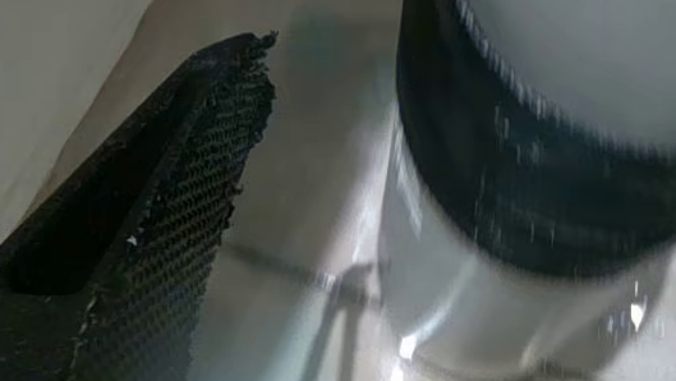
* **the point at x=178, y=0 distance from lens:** 31cm
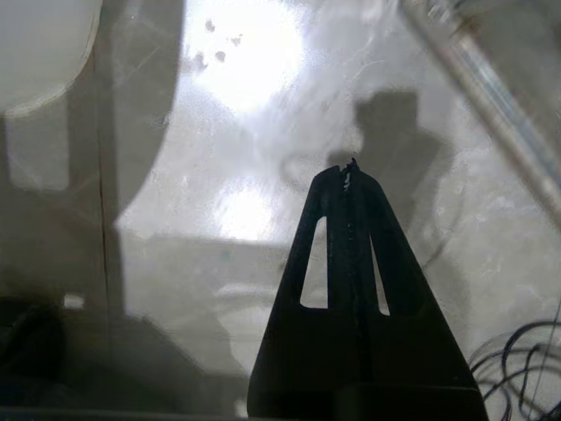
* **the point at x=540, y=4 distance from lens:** 44cm
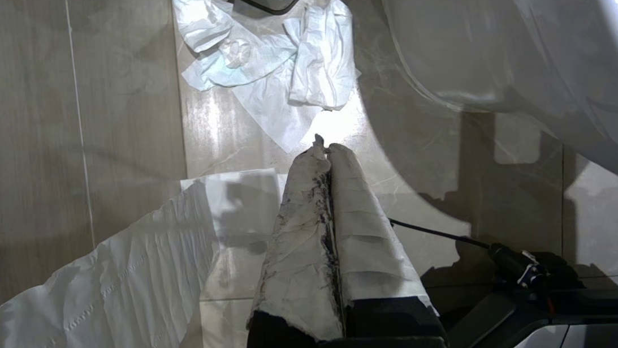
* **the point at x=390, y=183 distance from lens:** 62cm
